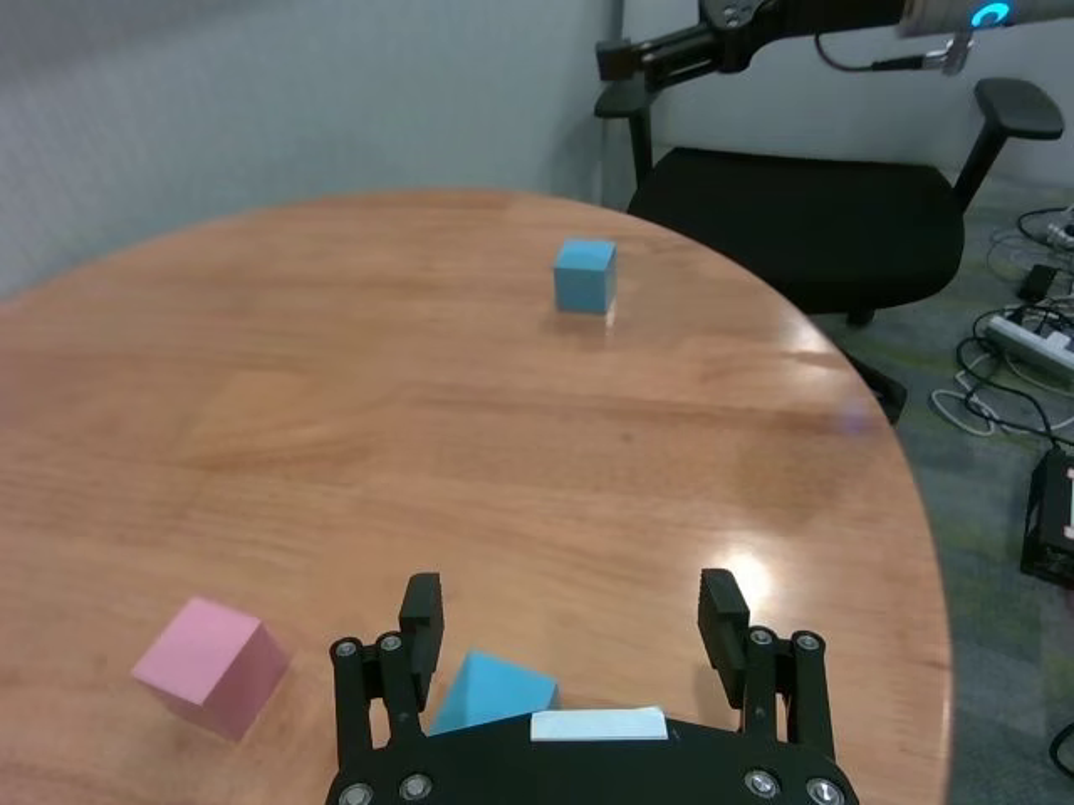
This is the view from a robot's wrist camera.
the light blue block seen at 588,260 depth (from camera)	14.5 inches
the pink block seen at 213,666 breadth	1.6 inches
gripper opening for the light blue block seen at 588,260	1.3 inches
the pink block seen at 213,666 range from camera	8.1 inches
